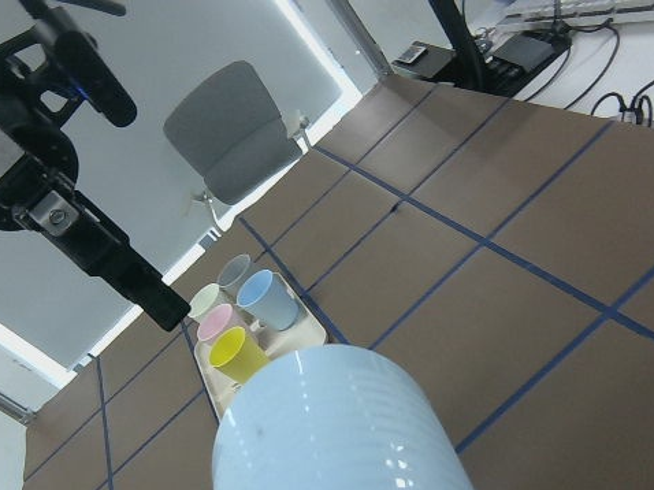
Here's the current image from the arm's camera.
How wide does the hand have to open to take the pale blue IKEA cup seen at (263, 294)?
2.5 inches.
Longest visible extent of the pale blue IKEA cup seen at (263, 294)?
4.3 inches.
